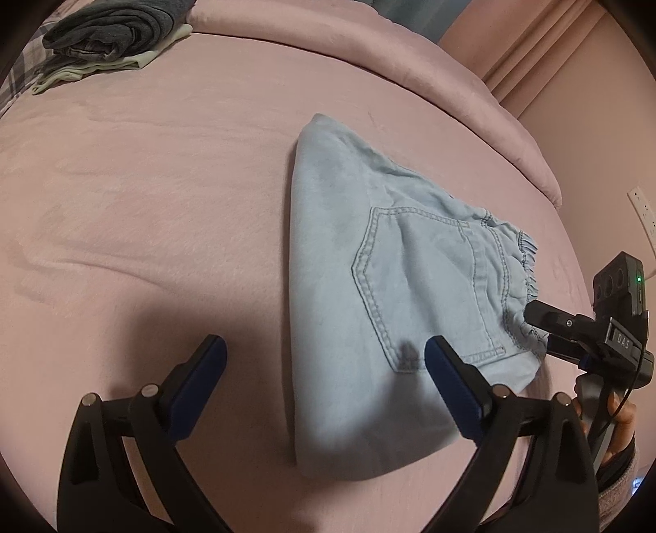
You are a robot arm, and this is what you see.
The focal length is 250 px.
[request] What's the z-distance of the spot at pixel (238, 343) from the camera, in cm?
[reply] 11.6 cm
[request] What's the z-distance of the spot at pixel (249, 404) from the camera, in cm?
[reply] 10.4 cm
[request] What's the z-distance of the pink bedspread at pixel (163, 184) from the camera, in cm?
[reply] 13.3 cm
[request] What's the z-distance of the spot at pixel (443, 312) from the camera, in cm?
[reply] 14.7 cm
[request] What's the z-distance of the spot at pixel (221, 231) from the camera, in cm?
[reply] 13.6 cm
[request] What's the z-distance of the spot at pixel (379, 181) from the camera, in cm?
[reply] 18.0 cm
